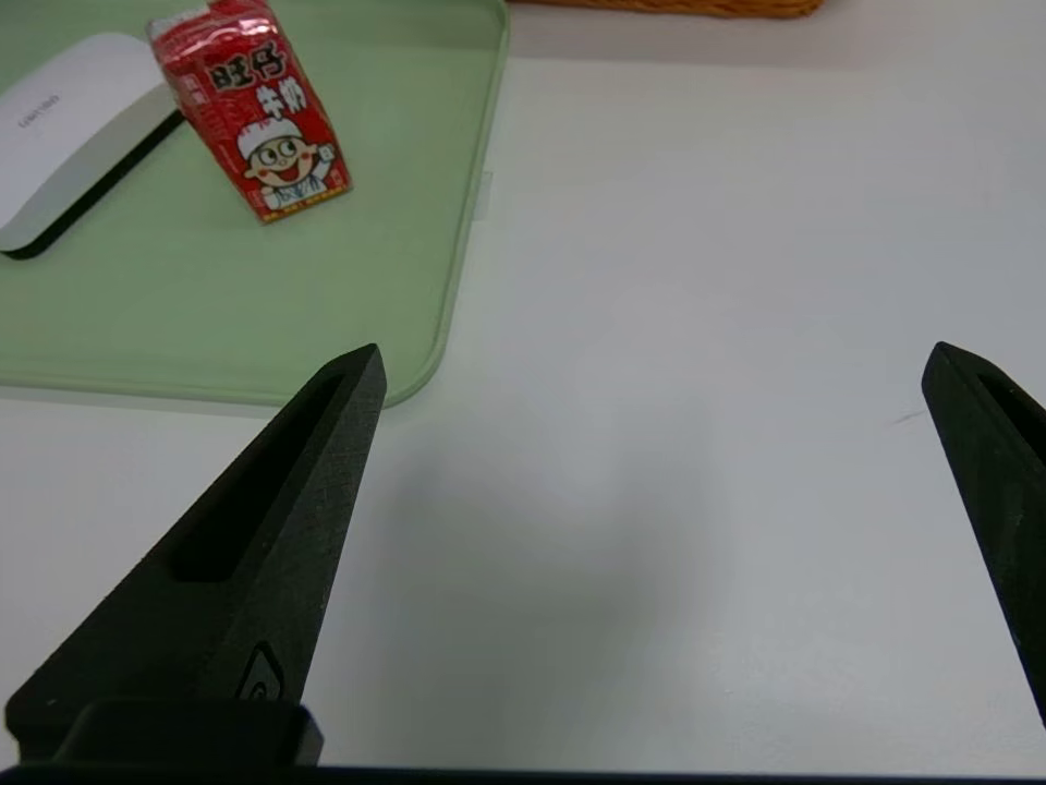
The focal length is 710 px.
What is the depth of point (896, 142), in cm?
35.8
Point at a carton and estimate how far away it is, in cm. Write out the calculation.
Pixel: (254, 103)
Edges: (199, 135), (307, 78)
Size in pixels = sqrt((307 - 199)^2 + (135 - 78)^2) = 122 px
Physical size: about 5.0 cm
Depth = focal length * physical size / size in pixels = 710 * 5.0 / 122 = 29.1 cm
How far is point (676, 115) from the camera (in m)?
0.37
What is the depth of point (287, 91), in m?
0.29
